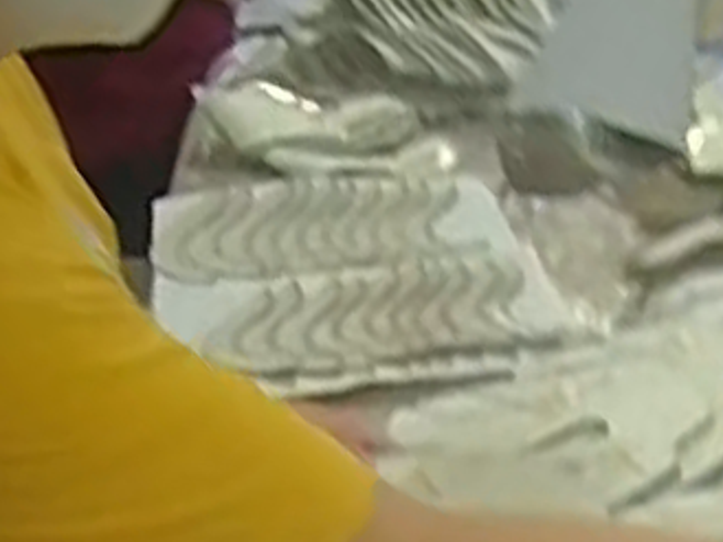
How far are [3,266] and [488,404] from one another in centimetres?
45.6

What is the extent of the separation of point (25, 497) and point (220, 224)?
67.5 cm

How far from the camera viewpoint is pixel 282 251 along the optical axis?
4.105ft

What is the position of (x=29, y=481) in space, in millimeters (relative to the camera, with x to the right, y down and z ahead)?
(-130, 83, 613)

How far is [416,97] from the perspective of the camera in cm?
158.2

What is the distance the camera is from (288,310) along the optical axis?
1.159 m

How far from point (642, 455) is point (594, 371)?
10.9 centimetres

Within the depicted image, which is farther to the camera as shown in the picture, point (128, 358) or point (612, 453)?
point (612, 453)

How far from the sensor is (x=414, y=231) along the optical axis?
1.282m

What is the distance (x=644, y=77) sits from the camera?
34.65 inches

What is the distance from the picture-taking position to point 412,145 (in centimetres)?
147.6

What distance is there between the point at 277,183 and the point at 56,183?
53.9cm

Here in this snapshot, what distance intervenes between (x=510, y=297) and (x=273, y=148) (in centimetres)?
34.9

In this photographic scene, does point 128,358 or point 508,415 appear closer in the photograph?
point 128,358

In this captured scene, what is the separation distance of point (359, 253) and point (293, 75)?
1.580 feet

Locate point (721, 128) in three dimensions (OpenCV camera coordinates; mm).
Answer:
(328, -130, 1425)

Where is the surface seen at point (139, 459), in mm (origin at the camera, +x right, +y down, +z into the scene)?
(-87, 74, 616)

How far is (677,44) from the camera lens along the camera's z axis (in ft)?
2.891

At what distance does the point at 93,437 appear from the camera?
24.01 inches

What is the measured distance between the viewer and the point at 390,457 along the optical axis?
88.8 cm
